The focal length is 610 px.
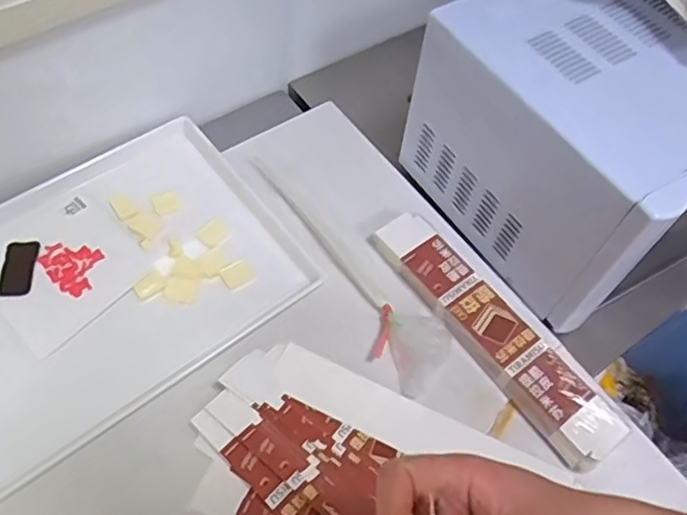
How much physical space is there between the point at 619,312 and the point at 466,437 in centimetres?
29.0

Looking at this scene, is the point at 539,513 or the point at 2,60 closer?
the point at 539,513

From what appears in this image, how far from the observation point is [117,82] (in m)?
0.857

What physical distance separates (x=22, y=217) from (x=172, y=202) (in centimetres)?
18.2

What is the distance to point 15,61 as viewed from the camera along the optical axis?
0.782 metres

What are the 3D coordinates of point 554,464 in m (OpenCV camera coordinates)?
(0.222, 0.217, 0.643)

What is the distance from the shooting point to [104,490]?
1.955ft

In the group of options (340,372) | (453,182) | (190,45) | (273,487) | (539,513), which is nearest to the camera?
(539,513)

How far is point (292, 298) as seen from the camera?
725 millimetres

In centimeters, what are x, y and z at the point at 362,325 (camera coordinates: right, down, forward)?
(2.2, 7.9, 71.3)

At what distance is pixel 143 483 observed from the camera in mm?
605

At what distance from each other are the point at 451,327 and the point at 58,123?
59.5cm

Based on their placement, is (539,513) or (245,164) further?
(245,164)

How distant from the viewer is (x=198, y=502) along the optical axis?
1.982 feet

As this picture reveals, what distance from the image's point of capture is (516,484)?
324mm

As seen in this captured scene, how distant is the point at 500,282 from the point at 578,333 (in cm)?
13.9

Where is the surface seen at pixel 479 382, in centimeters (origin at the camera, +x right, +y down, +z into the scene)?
(15.3, 14.1, 69.0)

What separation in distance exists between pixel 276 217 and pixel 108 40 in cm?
33.5

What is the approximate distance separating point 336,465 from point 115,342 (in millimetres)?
284

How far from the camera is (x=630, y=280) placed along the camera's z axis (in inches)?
37.00

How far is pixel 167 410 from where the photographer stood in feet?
2.128

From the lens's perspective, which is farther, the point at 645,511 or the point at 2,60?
the point at 2,60

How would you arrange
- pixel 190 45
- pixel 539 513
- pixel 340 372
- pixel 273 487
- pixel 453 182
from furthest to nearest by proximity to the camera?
1. pixel 190 45
2. pixel 453 182
3. pixel 340 372
4. pixel 273 487
5. pixel 539 513
